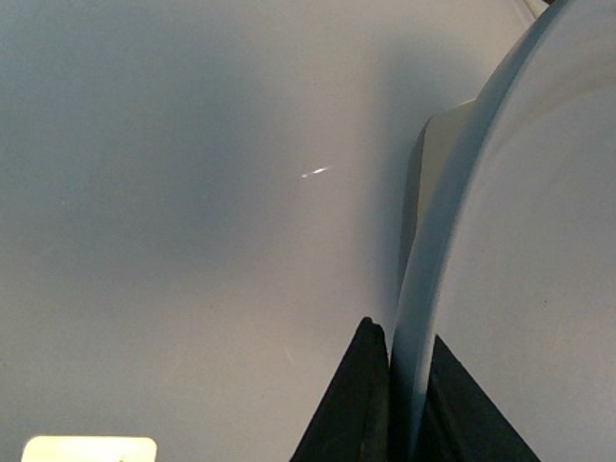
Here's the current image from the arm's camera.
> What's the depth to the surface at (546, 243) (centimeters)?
That's 13cm.
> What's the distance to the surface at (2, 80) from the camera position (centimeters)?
Depth: 34cm.
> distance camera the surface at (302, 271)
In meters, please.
About 0.43m.
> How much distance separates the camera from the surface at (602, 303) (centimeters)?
Looks like 14cm.
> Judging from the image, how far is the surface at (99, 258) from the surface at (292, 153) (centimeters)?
~16cm
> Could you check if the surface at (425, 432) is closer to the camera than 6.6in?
yes
